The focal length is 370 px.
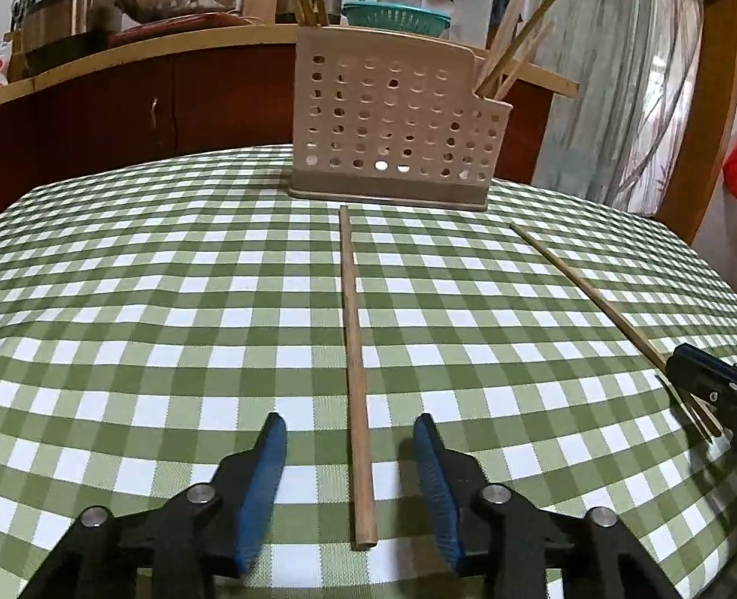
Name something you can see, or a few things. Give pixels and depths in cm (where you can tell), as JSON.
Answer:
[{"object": "beige perforated utensil holder", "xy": [399, 126], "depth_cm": 27.4}, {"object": "curtain", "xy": [621, 66]}]

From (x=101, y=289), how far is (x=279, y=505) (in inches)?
6.57

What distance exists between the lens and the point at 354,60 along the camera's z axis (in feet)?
0.775

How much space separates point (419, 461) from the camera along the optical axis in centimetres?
10.7

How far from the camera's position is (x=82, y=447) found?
101 mm

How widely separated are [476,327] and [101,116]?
2.585ft

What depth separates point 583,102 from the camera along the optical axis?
130.5 centimetres

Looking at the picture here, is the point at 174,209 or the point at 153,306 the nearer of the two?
the point at 153,306

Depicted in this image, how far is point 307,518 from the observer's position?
3.95 inches

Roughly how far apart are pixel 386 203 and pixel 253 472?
0.264m

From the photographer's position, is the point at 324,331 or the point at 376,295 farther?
the point at 376,295

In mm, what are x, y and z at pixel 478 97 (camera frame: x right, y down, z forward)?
(92, -168, 264)

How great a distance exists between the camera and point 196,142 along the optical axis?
61.5 cm

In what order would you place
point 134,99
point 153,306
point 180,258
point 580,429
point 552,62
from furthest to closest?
point 552,62
point 134,99
point 180,258
point 153,306
point 580,429

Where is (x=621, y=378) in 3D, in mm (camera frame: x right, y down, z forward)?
(143, 41, 169)

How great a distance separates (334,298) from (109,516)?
0.494ft

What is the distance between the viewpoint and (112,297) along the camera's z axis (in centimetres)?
17.3

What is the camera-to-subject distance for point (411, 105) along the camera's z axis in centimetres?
26.5
